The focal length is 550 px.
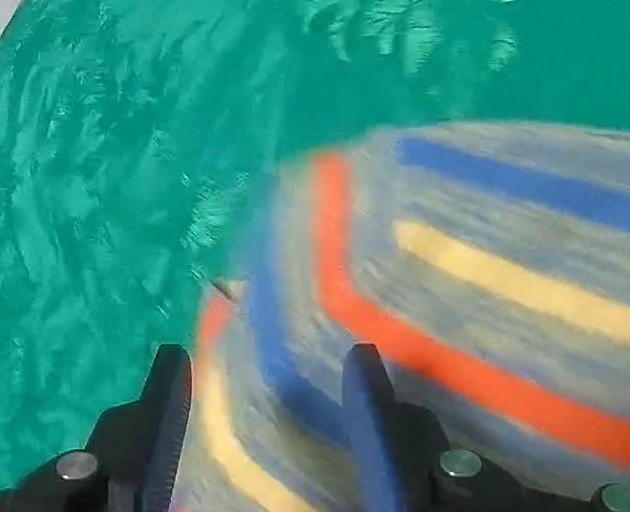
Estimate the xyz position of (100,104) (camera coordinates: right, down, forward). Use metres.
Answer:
(-0.136, -0.096, 0.319)

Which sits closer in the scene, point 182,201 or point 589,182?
point 589,182

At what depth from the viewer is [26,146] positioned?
389mm

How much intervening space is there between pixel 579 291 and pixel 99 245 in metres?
0.22

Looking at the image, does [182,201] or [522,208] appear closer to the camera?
[522,208]

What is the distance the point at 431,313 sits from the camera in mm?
144

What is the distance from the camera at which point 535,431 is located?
0.12 metres

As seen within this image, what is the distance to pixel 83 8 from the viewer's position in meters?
0.43

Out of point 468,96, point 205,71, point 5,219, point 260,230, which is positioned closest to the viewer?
point 468,96

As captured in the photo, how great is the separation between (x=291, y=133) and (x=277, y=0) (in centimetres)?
8.2

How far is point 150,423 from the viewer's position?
0.09m

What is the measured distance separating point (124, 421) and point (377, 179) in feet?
0.35

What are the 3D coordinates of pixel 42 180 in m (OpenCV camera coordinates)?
(-0.187, -0.051, 0.339)

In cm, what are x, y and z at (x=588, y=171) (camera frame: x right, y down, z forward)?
(7.0, -2.0, 12.6)

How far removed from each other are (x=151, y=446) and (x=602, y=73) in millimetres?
143

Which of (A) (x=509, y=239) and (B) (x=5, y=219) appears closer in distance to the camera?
(A) (x=509, y=239)

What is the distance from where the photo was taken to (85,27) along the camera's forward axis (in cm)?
40.2

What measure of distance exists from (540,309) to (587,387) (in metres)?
0.02

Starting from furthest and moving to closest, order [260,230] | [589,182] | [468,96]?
1. [260,230]
2. [468,96]
3. [589,182]

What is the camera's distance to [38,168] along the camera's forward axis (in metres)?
0.35

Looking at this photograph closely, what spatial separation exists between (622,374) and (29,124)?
17.77 inches

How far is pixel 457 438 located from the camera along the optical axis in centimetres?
12.7

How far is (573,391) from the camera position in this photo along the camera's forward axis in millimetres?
114
